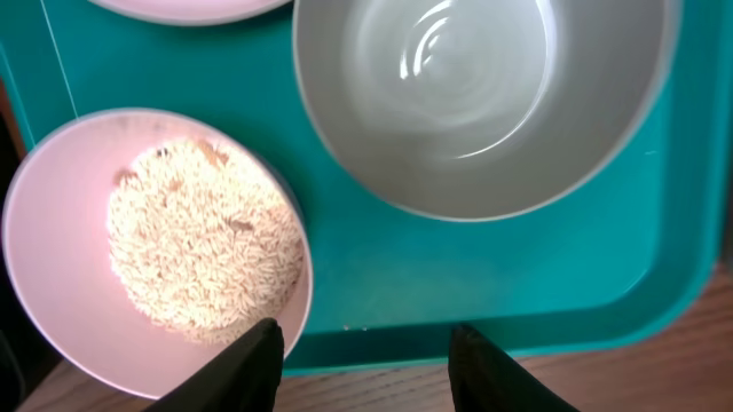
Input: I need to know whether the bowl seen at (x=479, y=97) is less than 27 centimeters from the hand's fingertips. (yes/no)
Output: yes
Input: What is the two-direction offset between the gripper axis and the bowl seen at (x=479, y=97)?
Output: 5.0 centimeters right / 4.3 centimeters up
